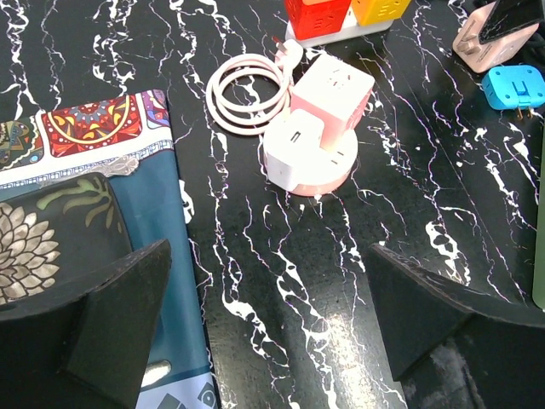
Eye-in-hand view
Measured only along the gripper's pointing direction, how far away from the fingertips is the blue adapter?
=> It's 0.286 m.
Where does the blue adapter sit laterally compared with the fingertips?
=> From here, 0.289 m to the right.
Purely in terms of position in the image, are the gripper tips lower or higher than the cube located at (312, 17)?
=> In the image, the gripper tips appear lower than the cube located at (312, 17).
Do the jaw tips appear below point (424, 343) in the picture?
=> No.
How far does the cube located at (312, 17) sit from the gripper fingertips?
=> Around 0.325 m to the cube located at (312, 17).
